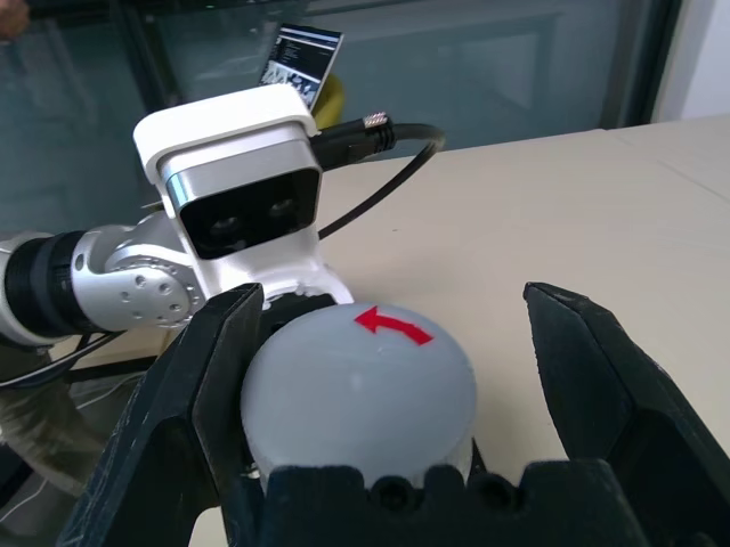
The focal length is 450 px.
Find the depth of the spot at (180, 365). 3.3 inches
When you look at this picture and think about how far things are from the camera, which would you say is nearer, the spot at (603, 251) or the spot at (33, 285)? the spot at (33, 285)
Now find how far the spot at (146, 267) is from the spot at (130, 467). 6.8 inches
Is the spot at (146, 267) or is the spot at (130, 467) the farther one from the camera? the spot at (146, 267)
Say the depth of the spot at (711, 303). 12.7 inches
